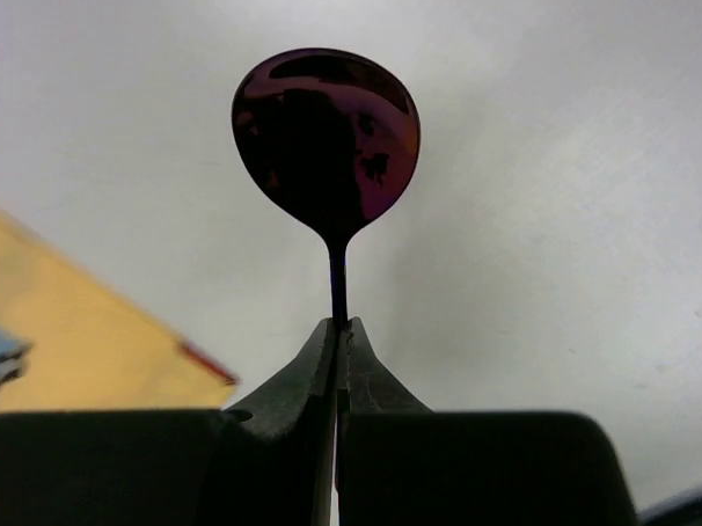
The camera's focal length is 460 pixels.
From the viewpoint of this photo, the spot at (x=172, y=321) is 0.255m away.
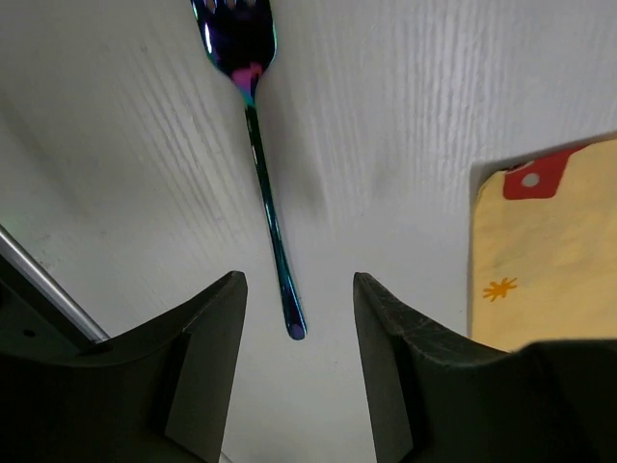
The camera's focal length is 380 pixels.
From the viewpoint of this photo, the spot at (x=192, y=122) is 0.140m away.
